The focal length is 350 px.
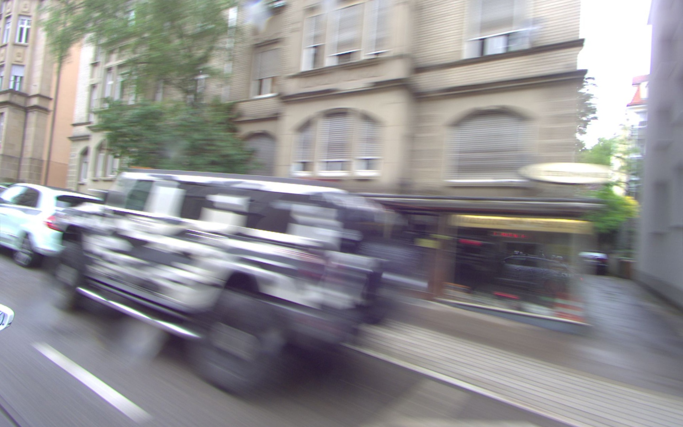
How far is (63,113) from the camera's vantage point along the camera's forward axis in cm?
2401

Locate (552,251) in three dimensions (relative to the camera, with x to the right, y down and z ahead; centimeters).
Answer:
(477, 62, 798)

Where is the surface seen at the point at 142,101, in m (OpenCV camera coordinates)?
(-5.02, -2.92, 8.78)

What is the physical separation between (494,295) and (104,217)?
8.27 metres

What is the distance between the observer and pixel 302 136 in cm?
1151

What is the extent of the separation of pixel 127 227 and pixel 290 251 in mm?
2376

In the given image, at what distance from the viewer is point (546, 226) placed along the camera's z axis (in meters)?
7.50

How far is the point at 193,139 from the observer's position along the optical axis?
8.99 m

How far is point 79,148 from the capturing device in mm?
20467

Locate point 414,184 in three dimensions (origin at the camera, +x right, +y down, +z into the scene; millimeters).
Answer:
(2115, -1079, 10346)

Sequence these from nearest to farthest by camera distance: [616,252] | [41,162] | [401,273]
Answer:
[401,273] < [616,252] < [41,162]

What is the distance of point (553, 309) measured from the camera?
7.19 m

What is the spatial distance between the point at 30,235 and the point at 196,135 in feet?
12.7

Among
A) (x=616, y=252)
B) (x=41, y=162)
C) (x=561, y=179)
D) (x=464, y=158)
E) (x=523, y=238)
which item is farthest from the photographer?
(x=41, y=162)

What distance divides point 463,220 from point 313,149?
5078 millimetres

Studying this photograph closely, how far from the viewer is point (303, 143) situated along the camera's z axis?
11501mm

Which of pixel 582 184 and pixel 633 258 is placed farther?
pixel 633 258

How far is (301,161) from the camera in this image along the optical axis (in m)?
11.4

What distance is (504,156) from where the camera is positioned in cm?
936

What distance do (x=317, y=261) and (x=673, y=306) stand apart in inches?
537

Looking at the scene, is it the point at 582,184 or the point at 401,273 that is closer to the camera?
the point at 401,273

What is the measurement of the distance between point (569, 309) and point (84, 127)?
2461 centimetres

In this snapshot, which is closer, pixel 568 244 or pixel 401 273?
pixel 401 273
